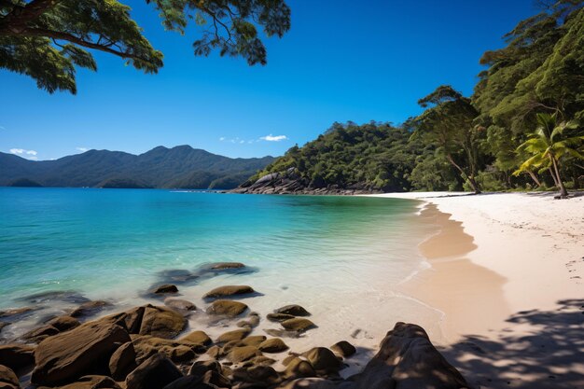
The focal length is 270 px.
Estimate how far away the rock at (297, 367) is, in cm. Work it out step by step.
Edges: (283, 371), (314, 369)
Physical size ~ 36.6 cm
Size in the image = sqrt((314 - 283)**2 + (371 - 369)**2) = 31 px
Distance from the camera = focal length * physical size / size in the image = 270 * 36.6 / 31 = 318.8 cm
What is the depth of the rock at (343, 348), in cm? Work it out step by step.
Edges: (335, 343), (353, 355)
Physical size ~ 31.2 cm
Size in the image = sqrt((353 - 335)**2 + (355 - 343)**2) = 22 px
Distance from the camera = focal length * physical size / size in the image = 270 * 31.2 / 22 = 382.9 cm
